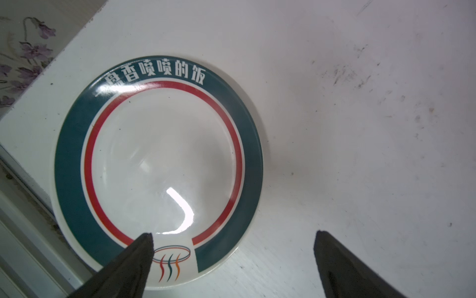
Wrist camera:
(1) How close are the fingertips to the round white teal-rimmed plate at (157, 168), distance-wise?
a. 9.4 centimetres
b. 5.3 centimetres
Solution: a
